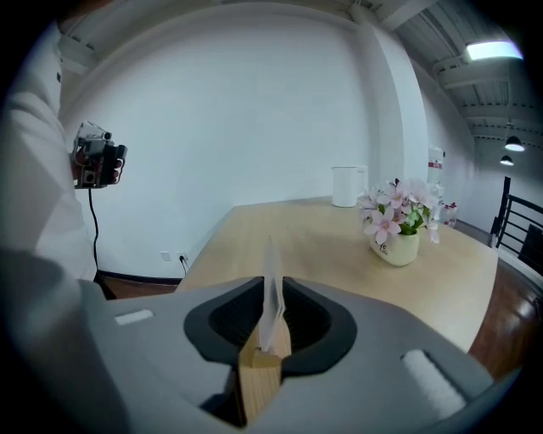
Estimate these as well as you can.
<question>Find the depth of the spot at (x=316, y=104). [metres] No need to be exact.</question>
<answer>0.74 m</answer>
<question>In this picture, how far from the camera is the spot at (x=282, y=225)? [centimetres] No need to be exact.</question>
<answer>51 cm</answer>
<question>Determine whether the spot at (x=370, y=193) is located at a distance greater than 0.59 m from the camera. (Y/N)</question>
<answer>N</answer>
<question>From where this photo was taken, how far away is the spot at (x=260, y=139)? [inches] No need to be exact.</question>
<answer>32 in</answer>
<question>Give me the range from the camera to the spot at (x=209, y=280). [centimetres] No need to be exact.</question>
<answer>25 cm</answer>
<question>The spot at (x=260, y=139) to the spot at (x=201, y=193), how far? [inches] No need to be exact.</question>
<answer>23 in</answer>
